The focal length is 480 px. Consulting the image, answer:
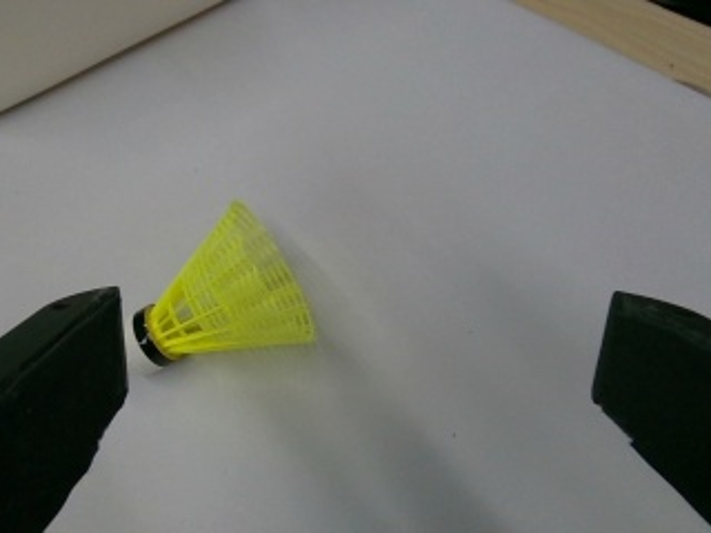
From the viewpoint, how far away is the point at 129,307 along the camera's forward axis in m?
0.22

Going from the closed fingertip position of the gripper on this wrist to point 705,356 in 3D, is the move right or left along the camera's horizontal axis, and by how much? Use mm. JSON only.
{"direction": "right", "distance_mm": 46}

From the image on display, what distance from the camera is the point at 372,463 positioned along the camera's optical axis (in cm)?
18.6

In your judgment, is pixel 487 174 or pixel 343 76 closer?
pixel 487 174

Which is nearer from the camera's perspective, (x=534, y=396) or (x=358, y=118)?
(x=534, y=396)

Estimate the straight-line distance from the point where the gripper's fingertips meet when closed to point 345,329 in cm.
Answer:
10.5

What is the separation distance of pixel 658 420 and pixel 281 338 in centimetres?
13.3

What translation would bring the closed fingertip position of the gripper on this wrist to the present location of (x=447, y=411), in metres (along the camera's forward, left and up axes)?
(0.084, -0.038, -0.051)

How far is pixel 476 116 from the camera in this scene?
0.28 m

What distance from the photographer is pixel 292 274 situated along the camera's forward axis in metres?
0.23

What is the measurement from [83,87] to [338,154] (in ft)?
0.60

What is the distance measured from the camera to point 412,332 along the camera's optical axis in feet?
0.70

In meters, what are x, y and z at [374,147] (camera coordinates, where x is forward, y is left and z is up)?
(0.273, -0.010, 0.067)

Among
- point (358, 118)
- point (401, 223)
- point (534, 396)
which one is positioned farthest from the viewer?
point (358, 118)

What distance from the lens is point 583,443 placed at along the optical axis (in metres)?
0.19

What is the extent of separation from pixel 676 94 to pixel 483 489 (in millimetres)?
251

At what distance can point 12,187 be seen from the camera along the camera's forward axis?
25.9 centimetres

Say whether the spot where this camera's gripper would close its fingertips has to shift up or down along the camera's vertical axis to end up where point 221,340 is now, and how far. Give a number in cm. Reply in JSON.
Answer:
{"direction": "down", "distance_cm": 2.3}

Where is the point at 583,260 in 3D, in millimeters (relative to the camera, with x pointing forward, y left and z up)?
(233, -104, 3)

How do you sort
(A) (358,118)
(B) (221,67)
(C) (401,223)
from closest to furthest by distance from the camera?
(C) (401,223), (A) (358,118), (B) (221,67)

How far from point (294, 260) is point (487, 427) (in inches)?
4.40

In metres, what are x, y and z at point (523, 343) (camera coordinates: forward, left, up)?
(0.211, -0.070, -0.032)

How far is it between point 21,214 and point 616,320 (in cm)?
28.5

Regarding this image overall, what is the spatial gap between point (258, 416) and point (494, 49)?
0.868 feet

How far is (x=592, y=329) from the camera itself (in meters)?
0.21

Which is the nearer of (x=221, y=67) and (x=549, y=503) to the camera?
(x=549, y=503)

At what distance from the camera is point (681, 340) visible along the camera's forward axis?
6.8 cm
